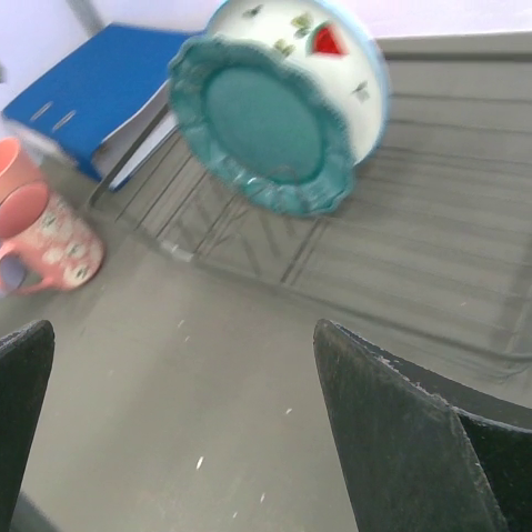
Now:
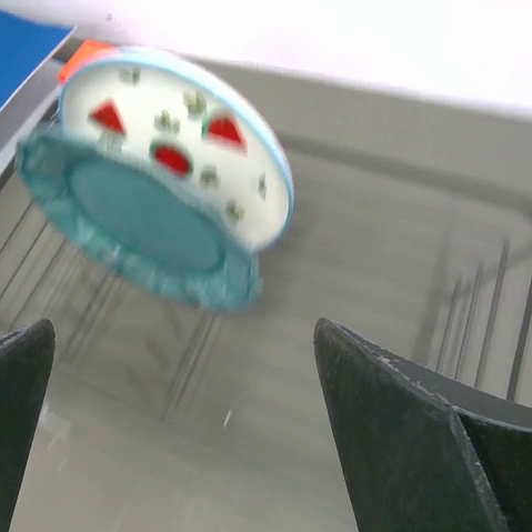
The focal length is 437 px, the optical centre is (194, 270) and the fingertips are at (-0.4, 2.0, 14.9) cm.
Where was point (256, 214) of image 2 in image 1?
[356, 121]
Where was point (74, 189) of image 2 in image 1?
[209, 107]
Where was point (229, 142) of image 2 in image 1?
[331, 55]
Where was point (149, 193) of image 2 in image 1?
[267, 93]
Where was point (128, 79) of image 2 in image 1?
[249, 15]
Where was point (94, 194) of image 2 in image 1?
[224, 110]
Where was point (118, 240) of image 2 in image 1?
[242, 163]
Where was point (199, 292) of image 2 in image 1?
[307, 196]
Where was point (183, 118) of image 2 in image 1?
[293, 41]
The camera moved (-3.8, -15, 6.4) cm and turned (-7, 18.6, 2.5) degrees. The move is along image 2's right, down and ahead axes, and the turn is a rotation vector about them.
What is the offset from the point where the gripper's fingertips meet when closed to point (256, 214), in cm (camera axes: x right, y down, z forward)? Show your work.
Match in image 1: (356, 121)
Lens distortion: small
Without the rotation = (356, 121) rotated by (7, -18.6, -2.5) degrees = (204, 66)
Shift in y = 66 - 214 = -148 px
Pixels from centre = 66 - 270 = -204 px
Depth = (focal length * move down - pixels from centre * move ahead) / shift = (437 * (-15) - (-204) * 6.4) / (-148) = (-6555 - (-1305.6)) / (-148) = -5249.4 / (-148) = 35.5 cm
Right of the camera = (x - centre x) * depth / focal length = (256 - 194) * 35.5 / 437 = 5.0 cm
Down from the camera = (y - centre y) * depth / focal length = (214 - 270) * 35.5 / 437 = -4.5 cm
Offset = (right, down, depth) - fingertips = (5.0, -4.5, 35.5) - (-0.4, 2.0, 14.9) = (5.4, -6.5, 20.6) cm
Is that point where the fingertips would close? no
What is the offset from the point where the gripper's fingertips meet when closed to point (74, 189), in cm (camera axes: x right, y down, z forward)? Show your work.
Match in image 1: (209, 107)
Lens distortion: small
Without the rotation = (209, 107) rotated by (7, -18.6, -2.5) degrees = (51, 36)
Shift in y = 36 - 189 = -153 px
Pixels from centre = 36 - 270 = -234 px
Depth = (focal length * move down - pixels from centre * move ahead) / shift = (437 * (-15) - (-234) * 6.4) / (-153) = (-6555 - (-1497.6)) / (-153) = -5057.4 / (-153) = 33.1 cm
Right of the camera = (x - centre x) * depth / focal length = (74 - 194) * 33.1 / 437 = -9.1 cm
Down from the camera = (y - centre y) * depth / focal length = (189 - 270) * 33.1 / 437 = -6.1 cm
Offset = (right, down, depth) - fingertips = (-9.1, -6.1, 33.1) - (-0.4, 2.0, 14.9) = (-8.7, -8.1, 18.2) cm
Is that point where the fingertips would close? no
